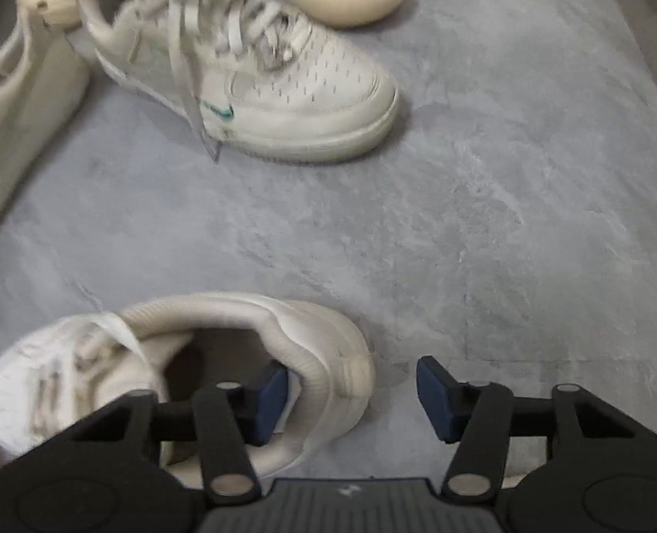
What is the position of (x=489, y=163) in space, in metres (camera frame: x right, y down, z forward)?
(0.131, -0.085, 0.306)

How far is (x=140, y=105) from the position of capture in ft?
1.075

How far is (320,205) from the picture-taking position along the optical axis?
301 mm

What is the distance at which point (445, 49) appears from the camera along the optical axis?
1.091 ft

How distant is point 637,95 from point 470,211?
27.6 centimetres

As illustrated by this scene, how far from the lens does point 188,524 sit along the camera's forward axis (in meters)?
0.048

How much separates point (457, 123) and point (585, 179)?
5.02 inches

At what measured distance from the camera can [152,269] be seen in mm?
294

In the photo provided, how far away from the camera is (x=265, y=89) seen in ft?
0.838

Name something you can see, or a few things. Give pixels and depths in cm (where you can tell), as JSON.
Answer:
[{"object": "green logo", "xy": [222, 112], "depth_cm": 26.7}, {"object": "white sneaker", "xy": [193, 364]}]

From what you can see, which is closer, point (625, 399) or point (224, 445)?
point (224, 445)

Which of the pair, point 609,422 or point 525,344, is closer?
point 609,422

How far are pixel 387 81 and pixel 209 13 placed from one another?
0.451ft

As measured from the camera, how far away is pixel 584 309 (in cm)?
27.7

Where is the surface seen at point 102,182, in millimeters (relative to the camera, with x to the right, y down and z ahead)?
(-200, -74, 312)

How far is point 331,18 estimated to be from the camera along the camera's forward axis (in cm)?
30.6

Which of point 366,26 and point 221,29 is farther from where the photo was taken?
point 366,26

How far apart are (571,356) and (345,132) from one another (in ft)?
0.791
